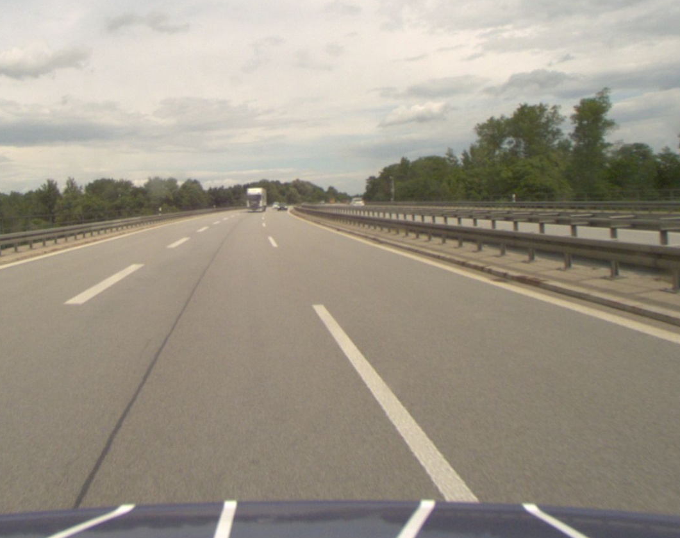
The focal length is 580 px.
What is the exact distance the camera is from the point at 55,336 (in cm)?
704

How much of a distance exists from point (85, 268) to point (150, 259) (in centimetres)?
246

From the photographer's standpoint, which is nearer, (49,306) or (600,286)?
(49,306)

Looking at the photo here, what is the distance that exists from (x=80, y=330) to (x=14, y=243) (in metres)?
11.1

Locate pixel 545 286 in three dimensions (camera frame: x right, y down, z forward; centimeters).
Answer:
(332, 24, 1080)

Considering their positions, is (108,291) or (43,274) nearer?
(108,291)

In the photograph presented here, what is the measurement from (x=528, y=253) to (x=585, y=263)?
1910 mm

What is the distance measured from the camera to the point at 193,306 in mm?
9322

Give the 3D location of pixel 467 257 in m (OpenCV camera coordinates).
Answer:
(2.95, -0.34, 15.33)

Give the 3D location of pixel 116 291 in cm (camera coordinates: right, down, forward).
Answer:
(-431, 45, 1062)

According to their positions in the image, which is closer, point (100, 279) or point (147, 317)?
point (147, 317)

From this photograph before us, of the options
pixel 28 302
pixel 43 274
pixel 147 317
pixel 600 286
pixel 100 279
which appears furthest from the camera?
pixel 43 274

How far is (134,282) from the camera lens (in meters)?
11.8

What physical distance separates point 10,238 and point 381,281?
11376 mm

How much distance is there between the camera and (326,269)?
47.0 feet

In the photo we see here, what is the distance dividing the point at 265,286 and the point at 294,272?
215 centimetres

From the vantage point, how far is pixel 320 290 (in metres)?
10.9

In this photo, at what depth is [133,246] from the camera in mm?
21345

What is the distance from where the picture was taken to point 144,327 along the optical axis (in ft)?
25.0

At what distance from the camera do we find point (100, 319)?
801cm

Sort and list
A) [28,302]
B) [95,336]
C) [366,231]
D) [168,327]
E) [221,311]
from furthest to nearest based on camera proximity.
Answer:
[366,231] > [28,302] > [221,311] > [168,327] > [95,336]

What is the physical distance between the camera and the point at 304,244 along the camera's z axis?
2179 centimetres

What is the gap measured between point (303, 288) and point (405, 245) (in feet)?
29.7
